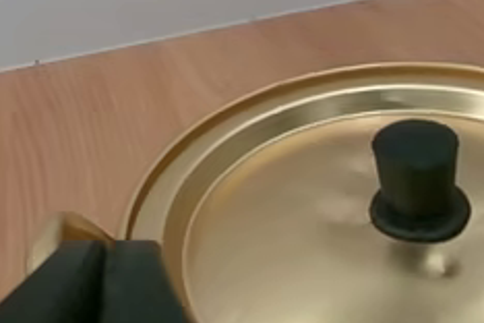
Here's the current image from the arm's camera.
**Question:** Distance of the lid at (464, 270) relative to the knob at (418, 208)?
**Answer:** 0.8 inches

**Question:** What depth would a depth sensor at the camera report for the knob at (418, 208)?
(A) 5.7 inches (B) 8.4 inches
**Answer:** (B)

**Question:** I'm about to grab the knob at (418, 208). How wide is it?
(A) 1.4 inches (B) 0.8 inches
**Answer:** (B)

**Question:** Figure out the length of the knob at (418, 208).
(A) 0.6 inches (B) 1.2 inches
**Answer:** (B)

